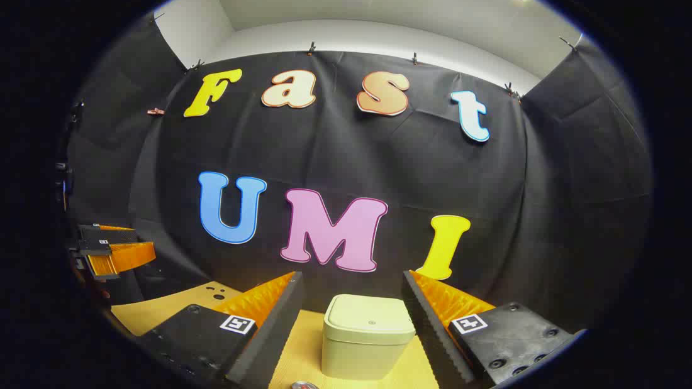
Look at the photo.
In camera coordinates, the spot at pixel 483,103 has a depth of 26 in.
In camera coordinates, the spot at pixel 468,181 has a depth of 25 in.
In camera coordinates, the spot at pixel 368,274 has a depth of 27 in.
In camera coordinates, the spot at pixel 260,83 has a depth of 26 in.
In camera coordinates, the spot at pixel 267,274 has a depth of 29 in.
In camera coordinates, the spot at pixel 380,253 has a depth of 27 in.
